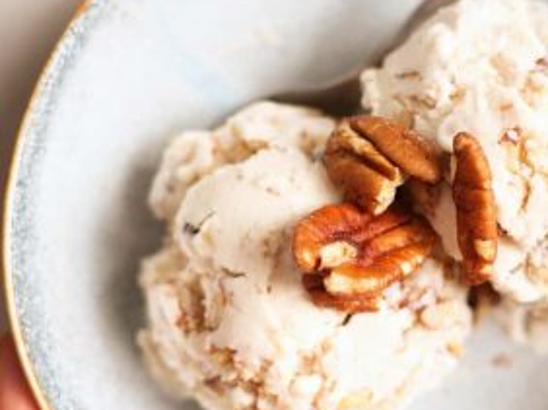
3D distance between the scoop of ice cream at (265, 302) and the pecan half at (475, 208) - 5 cm.
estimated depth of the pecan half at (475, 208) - 32 cm.
